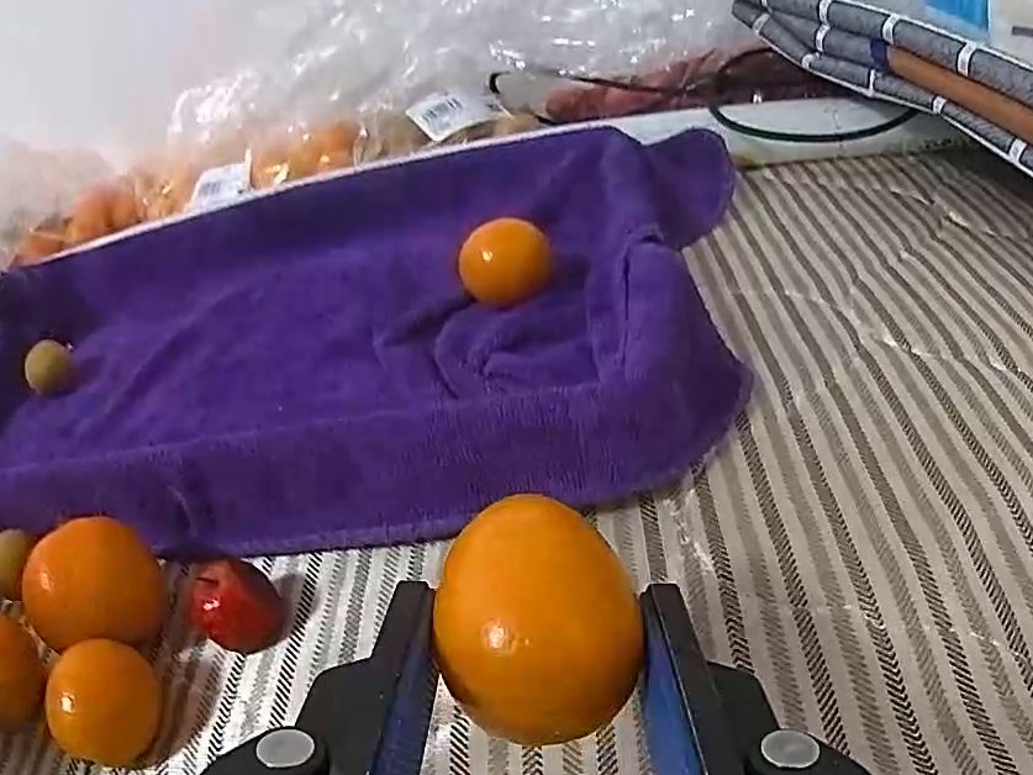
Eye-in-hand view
Operator: If the smooth oval orange at (537, 622) gets picked up only if it is not farther from the camera than the small greenish fruit at (49, 365), does the smooth oval orange at (537, 622) get picked up?
Robot: yes
Operator: If this image were displayed mirrored, would the part of the rumpled purple towel at (299, 388) show up on the right or left half?
Robot: right
Operator: If this image were rotated a full 360 degrees, on which side of the small greenish fruit at (49, 365) would the smooth oval orange at (537, 622) be, left or right?
Robot: right
Operator: If a plate must go to the left of both the small greenish fruit at (49, 365) and the smooth oval orange at (537, 622) in the image, which one must it go beside, the smooth oval orange at (537, 622) or the small greenish fruit at (49, 365)?
Robot: the small greenish fruit
Operator: Of the smooth oval orange at (537, 622) and the small round orange at (506, 261), is the smooth oval orange at (537, 622) the one that isn't nearer the camera?
Robot: no
